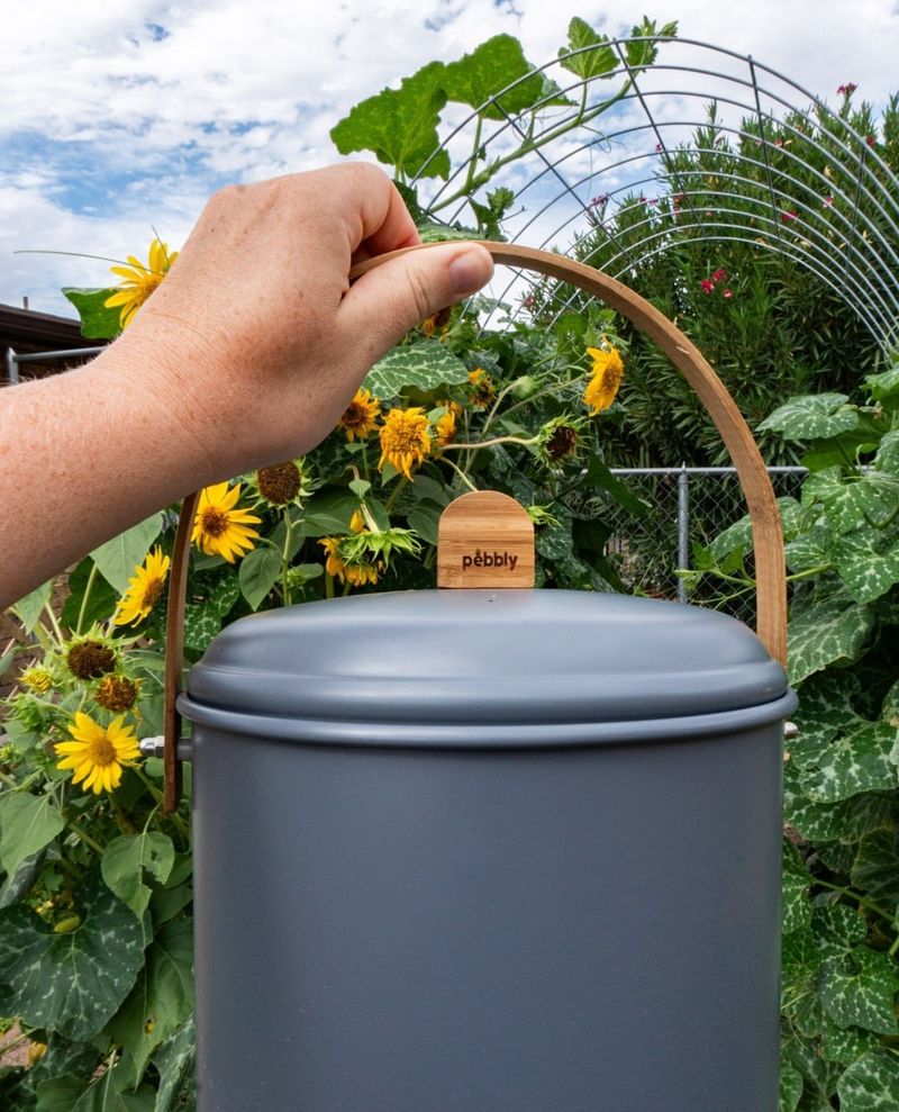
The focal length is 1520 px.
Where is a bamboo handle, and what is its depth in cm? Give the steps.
Location: (686, 367)
Opposite edges: (169, 609), (735, 407)
Apparent span = √((735 - 169)² + (609 - 407)²) = 601 px
Physical span ≈ 22.5 cm
Depth = focal length × physical span / apparent span = 1520 × 22.5 / 601 = 56.9 cm
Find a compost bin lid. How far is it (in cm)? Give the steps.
Location: (482, 661)
Opposite edges: (194, 666), (774, 661)
Apparent span = √((774 - 194)² + (666 - 661)²) = 580 px
Physical span ≈ 18.7 cm
Depth = focal length × physical span / apparent span = 1520 × 18.7 / 580 = 49.0 cm
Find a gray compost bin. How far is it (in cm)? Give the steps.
Location: (486, 859)
Opposite edges: (198, 859), (778, 859)
Apparent span = 778 - 198 = 580 px
Physical span ≈ 18.5 cm
Depth = focal length × physical span / apparent span = 1520 × 18.5 / 580 = 48.5 cm
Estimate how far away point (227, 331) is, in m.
0.482
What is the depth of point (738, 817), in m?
0.505
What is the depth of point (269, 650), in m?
0.513
